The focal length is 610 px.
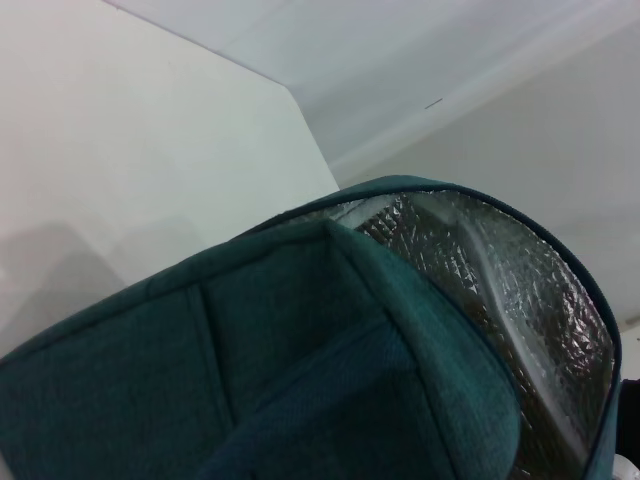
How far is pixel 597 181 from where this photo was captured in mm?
1435

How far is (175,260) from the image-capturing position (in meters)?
0.40

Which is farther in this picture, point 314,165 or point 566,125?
point 566,125

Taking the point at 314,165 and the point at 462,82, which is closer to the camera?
the point at 314,165

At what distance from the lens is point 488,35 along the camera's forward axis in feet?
3.25

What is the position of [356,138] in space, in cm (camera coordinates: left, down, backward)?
(-8.8, -21.5, -125.6)

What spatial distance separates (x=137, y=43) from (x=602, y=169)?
1.23m

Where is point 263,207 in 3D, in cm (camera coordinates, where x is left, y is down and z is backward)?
(4.8, -3.3, -57.9)

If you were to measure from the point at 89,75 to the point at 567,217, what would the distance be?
1296mm

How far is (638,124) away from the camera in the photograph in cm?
138.6

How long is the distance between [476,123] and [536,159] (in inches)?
6.46

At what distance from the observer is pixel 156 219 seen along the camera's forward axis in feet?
1.33

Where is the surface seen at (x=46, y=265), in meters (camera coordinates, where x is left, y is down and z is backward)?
(0.131, 0.011, -0.301)

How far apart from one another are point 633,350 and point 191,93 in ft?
4.42

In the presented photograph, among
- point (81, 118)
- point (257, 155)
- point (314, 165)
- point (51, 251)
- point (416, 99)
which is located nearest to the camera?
point (51, 251)

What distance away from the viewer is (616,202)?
143.8 cm

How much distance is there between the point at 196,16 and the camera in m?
0.56

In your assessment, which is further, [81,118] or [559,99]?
[559,99]

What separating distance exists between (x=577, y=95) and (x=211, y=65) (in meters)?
1.05

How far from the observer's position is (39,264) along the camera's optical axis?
298 millimetres

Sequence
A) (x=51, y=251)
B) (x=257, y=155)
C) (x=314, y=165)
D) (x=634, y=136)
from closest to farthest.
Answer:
1. (x=51, y=251)
2. (x=257, y=155)
3. (x=314, y=165)
4. (x=634, y=136)

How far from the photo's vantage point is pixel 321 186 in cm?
77.9

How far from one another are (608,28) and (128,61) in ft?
3.74
